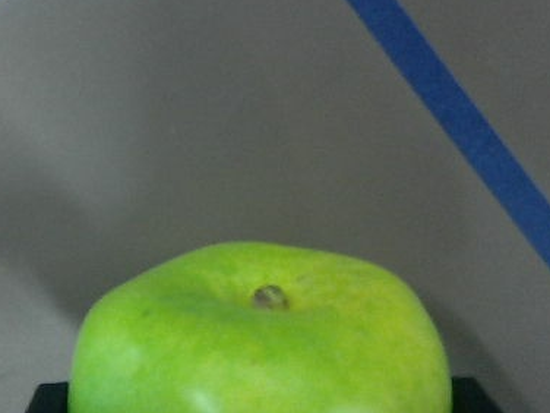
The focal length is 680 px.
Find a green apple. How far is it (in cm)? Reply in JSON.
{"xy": [252, 375], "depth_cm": 12.3}
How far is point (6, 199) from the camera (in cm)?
18.0
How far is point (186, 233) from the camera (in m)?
0.179
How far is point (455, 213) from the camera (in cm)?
17.5
